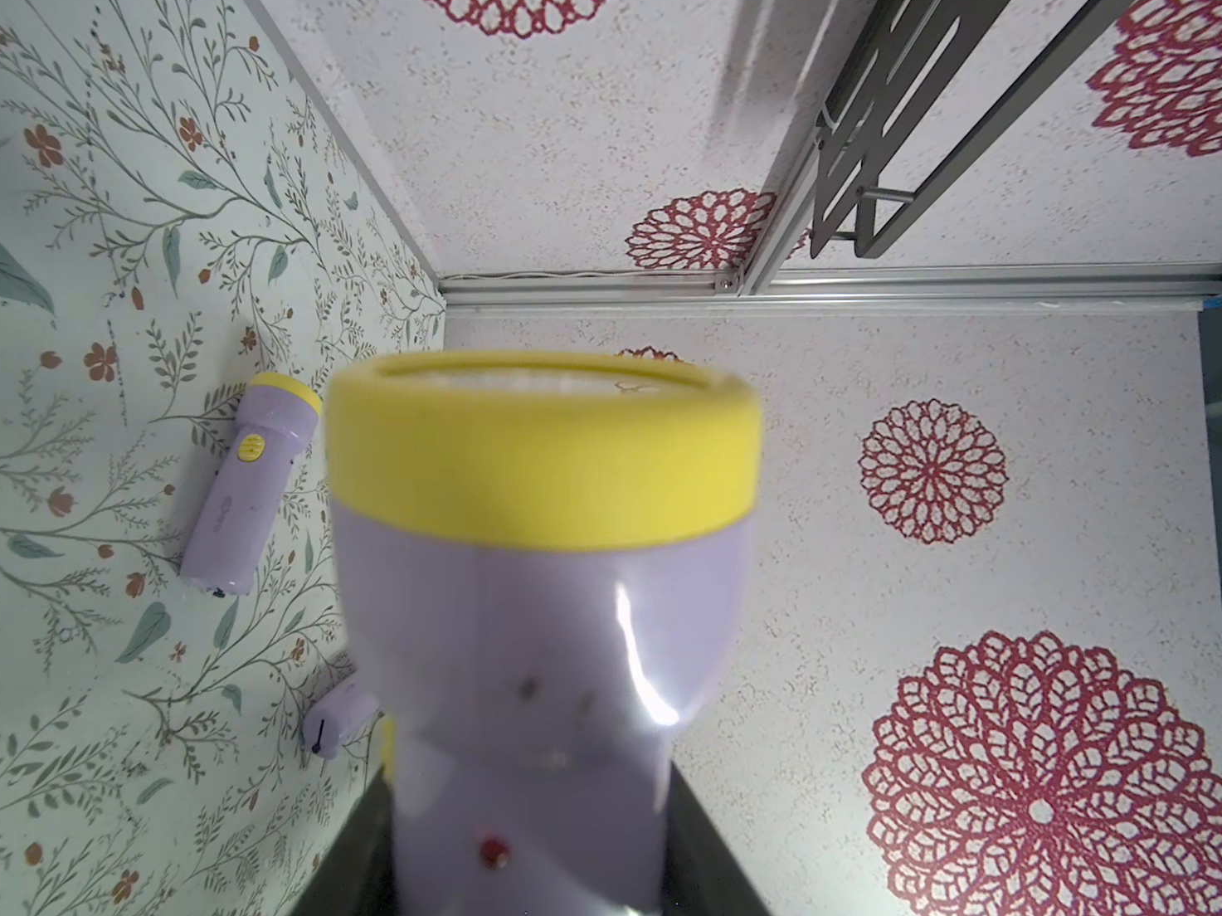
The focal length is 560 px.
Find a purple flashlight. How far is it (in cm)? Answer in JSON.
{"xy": [275, 418], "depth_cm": 31.9}
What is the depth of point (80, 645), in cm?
23.8
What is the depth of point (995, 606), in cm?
65.7
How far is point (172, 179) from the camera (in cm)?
27.5
